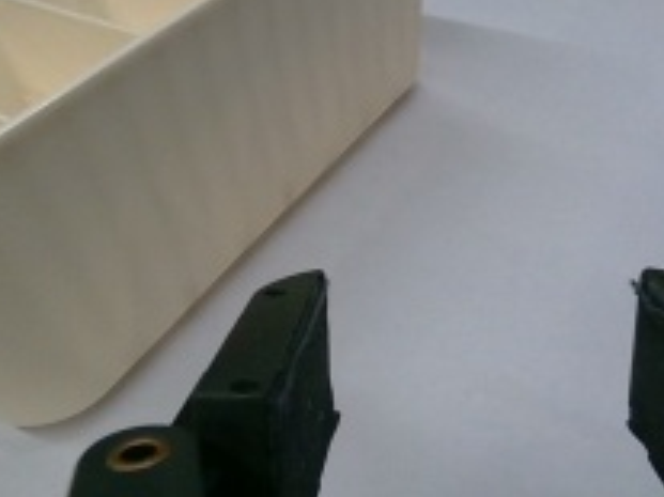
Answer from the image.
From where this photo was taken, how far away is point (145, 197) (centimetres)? ~18.6cm
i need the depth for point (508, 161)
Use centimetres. ~26.7cm
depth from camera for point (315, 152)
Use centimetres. ~25.1cm
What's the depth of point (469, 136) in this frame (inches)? ~11.0in
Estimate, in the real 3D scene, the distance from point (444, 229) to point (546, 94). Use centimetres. ~9.6cm
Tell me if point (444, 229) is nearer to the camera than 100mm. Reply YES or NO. NO
